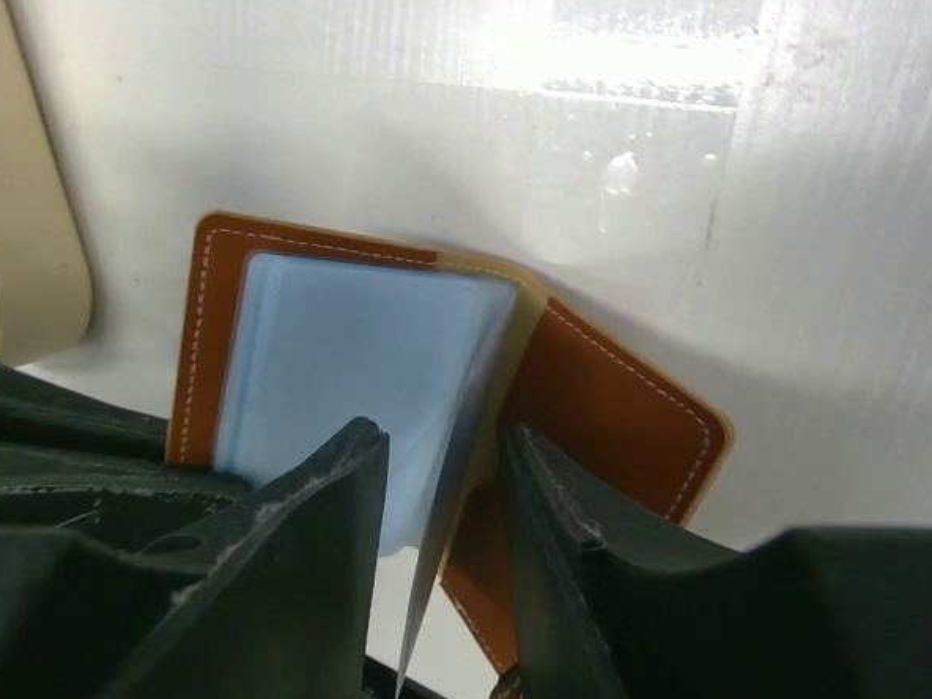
[request] For a person standing where the camera is and facing the same way, which hand, right or left, is nearer to the tan dish at (x=21, y=273)?
[reply] left
[request] Is a rightward sweep from the image centre the one that risks meeting the tan dish at (x=21, y=273)?
[reply] no
